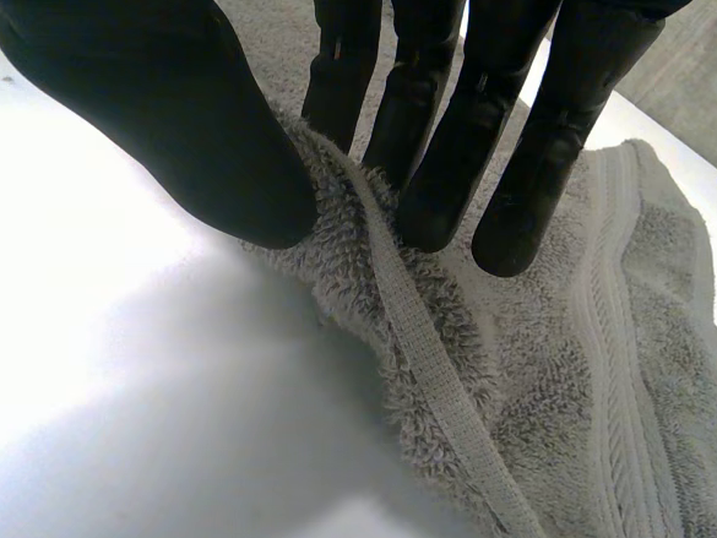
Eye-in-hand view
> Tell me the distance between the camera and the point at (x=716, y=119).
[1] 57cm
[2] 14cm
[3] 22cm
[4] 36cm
[1] 57cm
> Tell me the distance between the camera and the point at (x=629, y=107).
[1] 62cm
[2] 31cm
[1] 62cm
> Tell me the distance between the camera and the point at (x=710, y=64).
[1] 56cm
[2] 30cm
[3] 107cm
[1] 56cm
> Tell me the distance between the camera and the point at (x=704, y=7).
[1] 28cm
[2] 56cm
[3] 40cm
[2] 56cm
